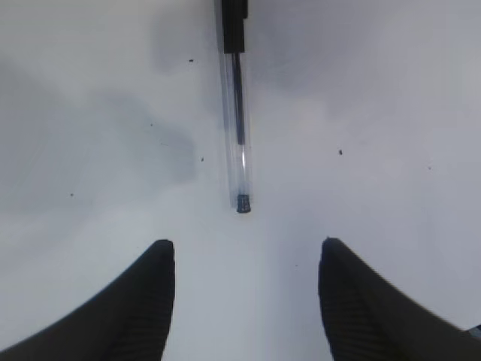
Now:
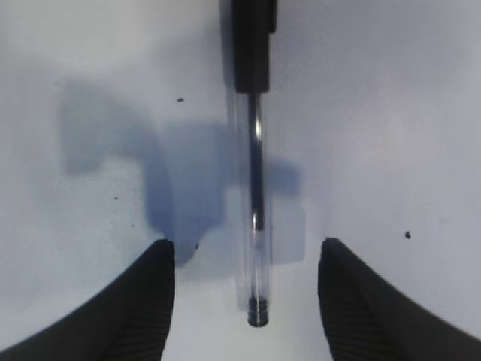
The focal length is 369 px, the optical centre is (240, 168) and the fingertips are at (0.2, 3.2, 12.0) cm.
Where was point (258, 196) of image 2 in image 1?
[240, 120]
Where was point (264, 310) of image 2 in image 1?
[248, 200]
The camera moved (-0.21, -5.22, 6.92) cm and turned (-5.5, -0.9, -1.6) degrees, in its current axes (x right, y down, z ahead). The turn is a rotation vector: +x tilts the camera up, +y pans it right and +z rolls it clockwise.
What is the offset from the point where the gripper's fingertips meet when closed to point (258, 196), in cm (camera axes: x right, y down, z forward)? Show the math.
In image 1: (240, 120)
Lens distortion: small
Corrected for the turn = (240, 120) rotated by (5.5, 0.9, 1.6) degrees = (248, 84)
Parallax in y = 84 - 196 = -112 px
Pixels from centre = 84 - 168 = -84 px
Depth = (focal length × move down - pixels from centre × move ahead) / parallax = (369 × (-5.22) - (-84) × 6.92) / (-112) = (-1926.18 - (-581.28)) / (-112) = -1344.9 / (-112) = 12.0 cm
Right of the camera = (x - centre x) × depth / focal length = (258 - 240) × 12.0 / 369 = 0.6 cm
Down from the camera = (y - centre y) × depth / focal length = (196 - 168) × 12.0 / 369 = 0.9 cm
Offset = (right, down, depth) - fingertips = (0.6, 0.9, 12.0) - (0.2, 3.2, 12.0) = (0.4, -2.3, 0.0) cm
If I closed now, would that point be between the fingertips? no
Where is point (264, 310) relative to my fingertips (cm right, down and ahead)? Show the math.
In image 1: (248, 200)
Lens distortion: small
Corrected for the turn = (248, 200) rotated by (5.5, 0.9, 1.6) degrees = (253, 165)
Parallax in y = 165 - 310 = -145 px
Pixels from centre = 165 - 168 = -3 px
Depth = (focal length × move down - pixels from centre × move ahead) / parallax = (369 × (-5.22) - (-3) × 6.92) / (-145) = (-1926.18 - (-20.76)) / (-145) = -1905.42 / (-145) = 13.1 cm
Right of the camera = (x - centre x) × depth / focal length = (264 - 240) × 13.1 / 369 = 0.9 cm
Down from the camera = (y - centre y) × depth / focal length = (310 - 168) × 13.1 / 369 = 5.0 cm
Offset = (right, down, depth) - fingertips = (0.9, 5.0, 13.1) - (0.2, 3.2, 12.0) = (0.7, 1.8, 1.1) cm
If I closed now, would that point be between the fingertips? no
